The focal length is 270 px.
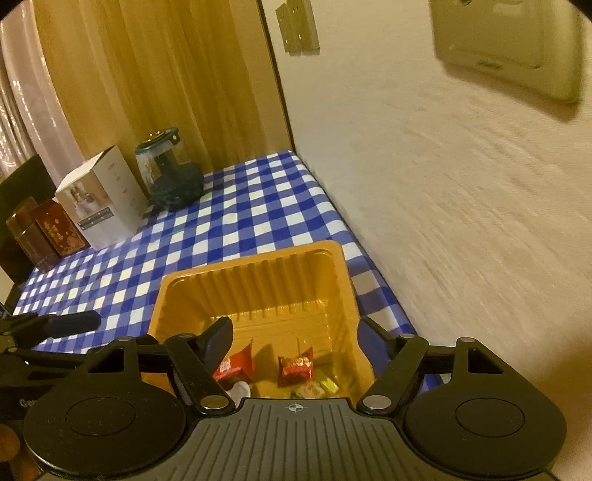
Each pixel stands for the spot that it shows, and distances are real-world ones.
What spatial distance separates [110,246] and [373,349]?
63.3cm

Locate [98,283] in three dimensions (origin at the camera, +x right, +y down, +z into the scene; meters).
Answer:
(-0.391, 0.056, 0.449)

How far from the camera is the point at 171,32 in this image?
398mm

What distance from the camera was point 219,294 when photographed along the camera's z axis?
322mm

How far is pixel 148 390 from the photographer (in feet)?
0.184

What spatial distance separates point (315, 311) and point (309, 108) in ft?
1.035

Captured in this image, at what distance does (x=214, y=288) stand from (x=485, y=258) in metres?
0.278

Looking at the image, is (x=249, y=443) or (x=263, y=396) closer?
(x=249, y=443)

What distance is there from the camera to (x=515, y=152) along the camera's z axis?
9.0 cm

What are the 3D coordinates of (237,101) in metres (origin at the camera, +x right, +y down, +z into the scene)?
(-0.130, -0.351, 0.550)

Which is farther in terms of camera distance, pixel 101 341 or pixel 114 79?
pixel 114 79

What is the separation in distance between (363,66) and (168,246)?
436mm

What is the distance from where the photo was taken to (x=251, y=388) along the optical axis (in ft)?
0.850

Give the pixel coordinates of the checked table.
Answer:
[236,218]

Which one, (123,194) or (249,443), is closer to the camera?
(249,443)

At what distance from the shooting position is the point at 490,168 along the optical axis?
0.362 feet

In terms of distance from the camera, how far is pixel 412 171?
192 mm

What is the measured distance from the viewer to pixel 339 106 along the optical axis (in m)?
0.283
